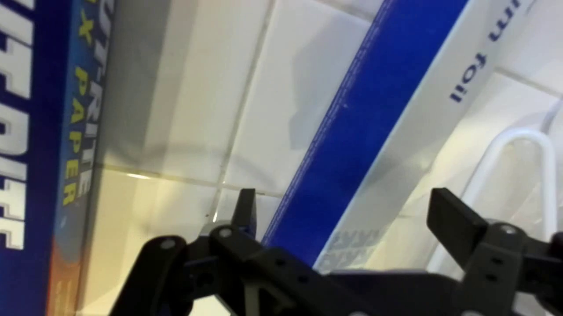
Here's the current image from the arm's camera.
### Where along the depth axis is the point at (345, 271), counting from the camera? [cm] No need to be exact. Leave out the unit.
10

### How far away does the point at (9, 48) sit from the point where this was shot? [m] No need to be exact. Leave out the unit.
0.09

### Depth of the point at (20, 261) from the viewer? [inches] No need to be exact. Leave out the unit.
5

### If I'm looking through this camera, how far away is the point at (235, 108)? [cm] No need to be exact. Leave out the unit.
17

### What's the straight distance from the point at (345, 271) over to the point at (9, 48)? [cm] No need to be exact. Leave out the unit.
12

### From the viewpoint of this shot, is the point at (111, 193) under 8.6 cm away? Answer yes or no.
No.

